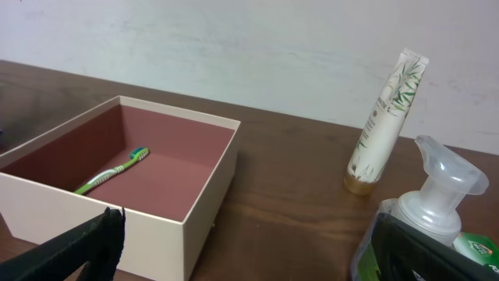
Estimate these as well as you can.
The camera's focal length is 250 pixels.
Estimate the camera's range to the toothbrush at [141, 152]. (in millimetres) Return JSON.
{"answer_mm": 392}
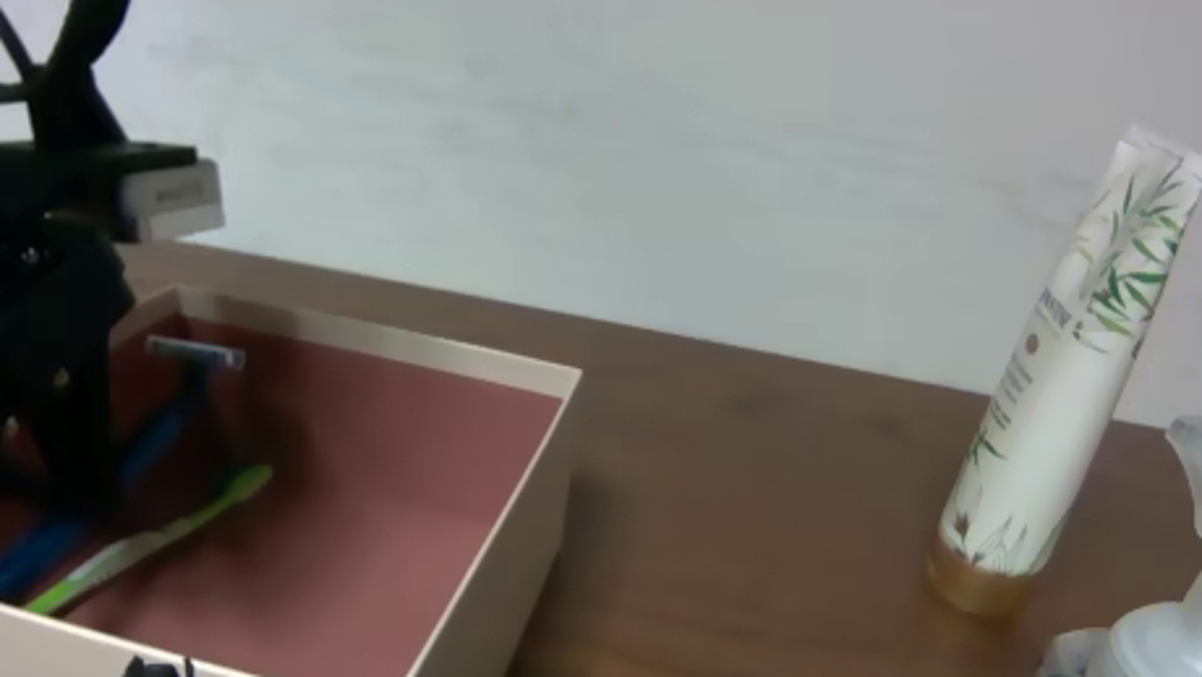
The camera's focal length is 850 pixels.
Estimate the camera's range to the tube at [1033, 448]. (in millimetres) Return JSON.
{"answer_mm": 335}
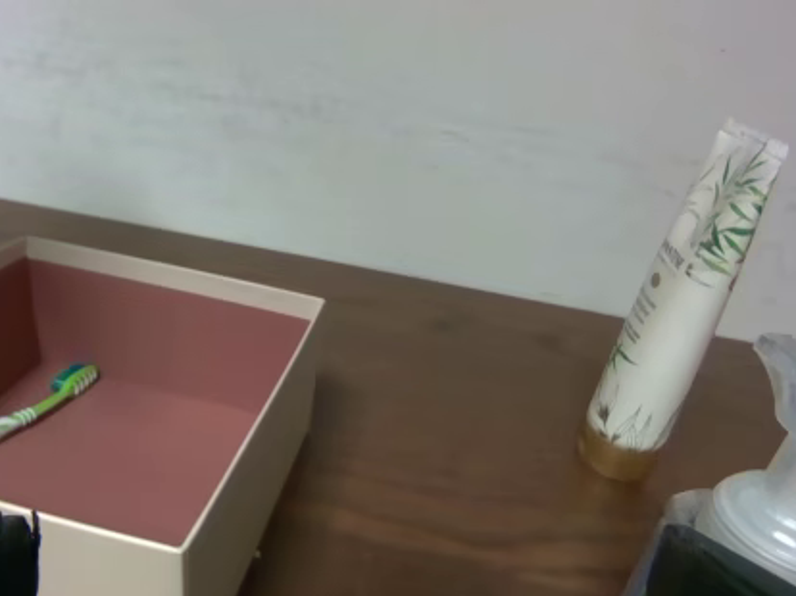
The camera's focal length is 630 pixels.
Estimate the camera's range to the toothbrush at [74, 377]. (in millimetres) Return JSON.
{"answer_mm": 391}
